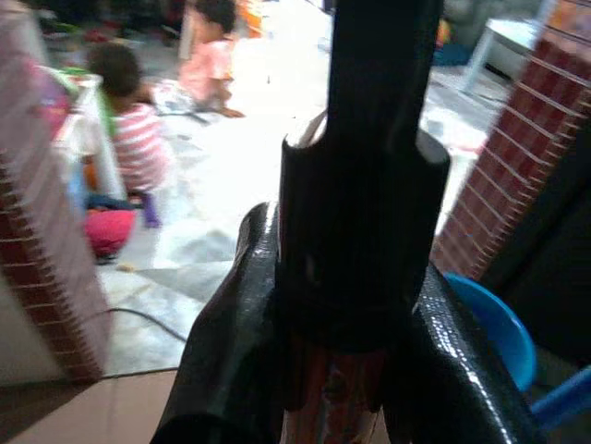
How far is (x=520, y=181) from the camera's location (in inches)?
29.17

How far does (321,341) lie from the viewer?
61 mm

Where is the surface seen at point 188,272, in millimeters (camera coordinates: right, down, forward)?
(-300, 143, 1026)

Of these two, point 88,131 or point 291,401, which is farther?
point 88,131

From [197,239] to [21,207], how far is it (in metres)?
0.650

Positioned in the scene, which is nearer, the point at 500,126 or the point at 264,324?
the point at 264,324

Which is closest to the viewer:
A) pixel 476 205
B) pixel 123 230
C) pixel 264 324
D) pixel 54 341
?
pixel 264 324

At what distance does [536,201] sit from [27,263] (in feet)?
2.883

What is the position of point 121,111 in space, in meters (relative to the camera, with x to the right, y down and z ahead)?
(-0.515, -0.314, 1.091)

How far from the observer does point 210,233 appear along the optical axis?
1.148 m

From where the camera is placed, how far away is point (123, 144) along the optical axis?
1109 millimetres

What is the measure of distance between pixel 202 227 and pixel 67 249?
546 mm

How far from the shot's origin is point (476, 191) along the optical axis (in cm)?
86.5

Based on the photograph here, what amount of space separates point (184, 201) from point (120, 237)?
263 millimetres

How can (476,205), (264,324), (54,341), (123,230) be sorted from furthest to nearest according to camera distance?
(123,230) → (476,205) → (54,341) → (264,324)

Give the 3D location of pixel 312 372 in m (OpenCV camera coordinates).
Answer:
(0.002, 0.026, 0.065)

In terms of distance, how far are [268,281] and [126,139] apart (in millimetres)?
1185

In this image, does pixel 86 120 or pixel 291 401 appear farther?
pixel 86 120

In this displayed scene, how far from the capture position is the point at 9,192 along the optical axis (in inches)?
18.09

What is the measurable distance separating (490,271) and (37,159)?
900mm

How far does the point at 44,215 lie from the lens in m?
0.541

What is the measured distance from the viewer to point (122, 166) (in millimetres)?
1149

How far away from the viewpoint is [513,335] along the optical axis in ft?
2.394
